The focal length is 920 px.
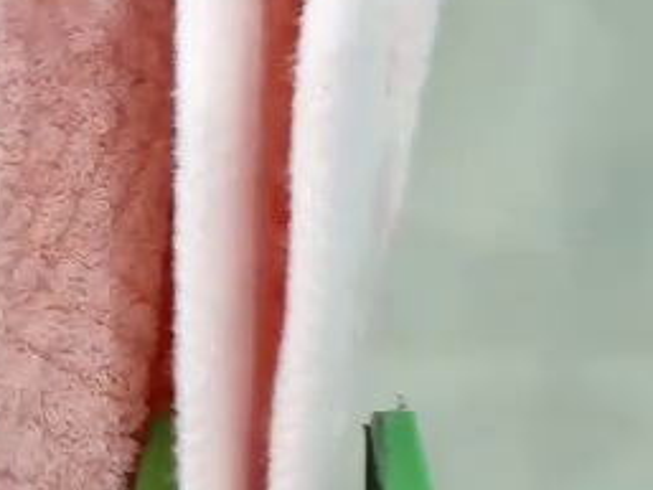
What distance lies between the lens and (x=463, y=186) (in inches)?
18.95

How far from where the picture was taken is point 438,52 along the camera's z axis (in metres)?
0.47

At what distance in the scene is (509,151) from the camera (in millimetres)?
474

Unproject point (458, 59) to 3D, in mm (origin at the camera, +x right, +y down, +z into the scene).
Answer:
(69, -96, 468)

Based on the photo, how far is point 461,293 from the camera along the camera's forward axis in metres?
0.49

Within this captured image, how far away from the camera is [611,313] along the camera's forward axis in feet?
1.58

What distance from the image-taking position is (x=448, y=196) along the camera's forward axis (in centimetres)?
48.4

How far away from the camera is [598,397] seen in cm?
49.2

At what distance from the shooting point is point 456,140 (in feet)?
1.56

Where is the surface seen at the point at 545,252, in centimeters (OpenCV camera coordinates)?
(11.6, 0.4, 48.1)

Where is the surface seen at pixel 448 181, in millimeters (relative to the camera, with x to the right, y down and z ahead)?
(64, -33, 482)

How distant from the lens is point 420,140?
481 millimetres
